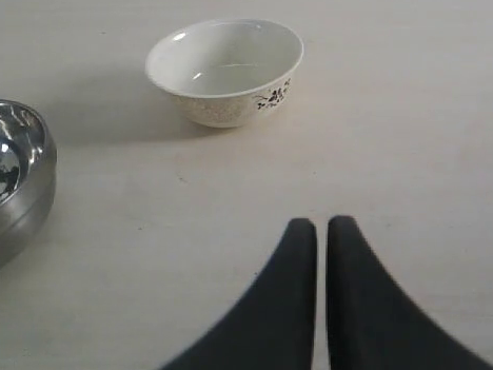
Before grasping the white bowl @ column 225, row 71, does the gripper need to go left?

yes

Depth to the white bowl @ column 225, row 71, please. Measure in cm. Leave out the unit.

47.3

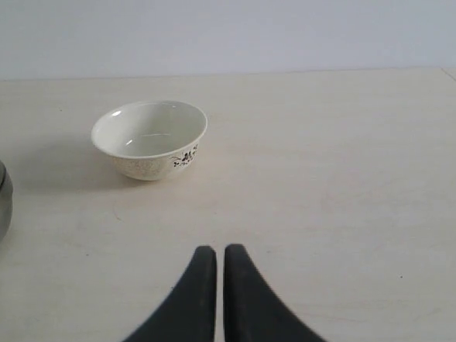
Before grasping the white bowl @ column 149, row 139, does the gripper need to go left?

yes

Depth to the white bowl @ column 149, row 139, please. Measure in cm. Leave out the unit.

47.2

